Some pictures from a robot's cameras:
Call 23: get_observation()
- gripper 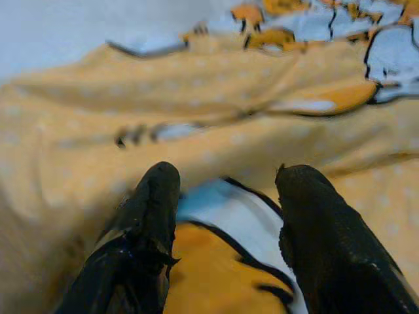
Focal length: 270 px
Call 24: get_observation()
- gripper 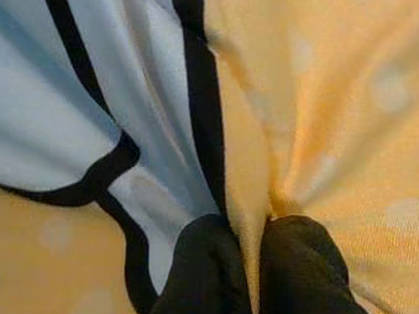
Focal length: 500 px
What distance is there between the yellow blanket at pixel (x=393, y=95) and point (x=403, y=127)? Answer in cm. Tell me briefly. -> Just about 0.7 cm.
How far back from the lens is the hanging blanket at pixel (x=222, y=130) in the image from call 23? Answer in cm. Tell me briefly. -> I'd estimate 21.3 cm.
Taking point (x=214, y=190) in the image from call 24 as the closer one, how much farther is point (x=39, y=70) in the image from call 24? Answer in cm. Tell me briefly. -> Point (x=39, y=70) in the image from call 24 is farther by 3.5 cm.
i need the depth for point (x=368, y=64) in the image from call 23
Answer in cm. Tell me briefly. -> Looks like 34.9 cm.
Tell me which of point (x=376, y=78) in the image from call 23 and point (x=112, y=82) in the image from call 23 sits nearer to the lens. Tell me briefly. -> Point (x=112, y=82) in the image from call 23 is nearer the lens.
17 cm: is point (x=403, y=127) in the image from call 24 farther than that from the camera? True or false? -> False
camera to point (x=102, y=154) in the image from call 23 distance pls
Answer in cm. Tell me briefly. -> Maybe 22.3 cm.
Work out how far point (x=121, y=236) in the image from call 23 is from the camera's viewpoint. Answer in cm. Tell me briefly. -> Point (x=121, y=236) in the image from call 23 sits about 6.3 cm away.
